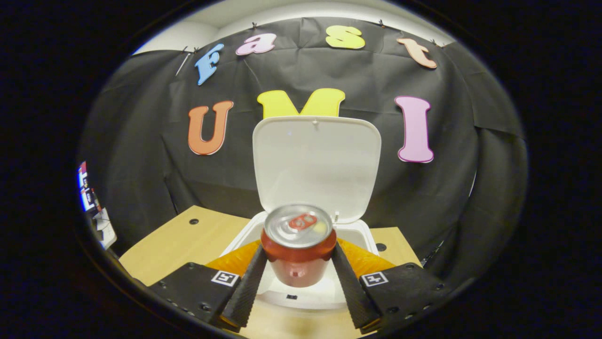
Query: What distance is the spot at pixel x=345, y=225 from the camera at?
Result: 9.9 inches
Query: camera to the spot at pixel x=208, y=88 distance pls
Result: 22.2 inches
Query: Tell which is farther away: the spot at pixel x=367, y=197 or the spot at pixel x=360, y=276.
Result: the spot at pixel x=367, y=197
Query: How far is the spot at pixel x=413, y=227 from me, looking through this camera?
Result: 21.8 inches
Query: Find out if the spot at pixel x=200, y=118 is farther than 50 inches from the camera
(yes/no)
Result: no
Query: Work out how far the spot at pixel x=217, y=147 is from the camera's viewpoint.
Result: 24.3 inches
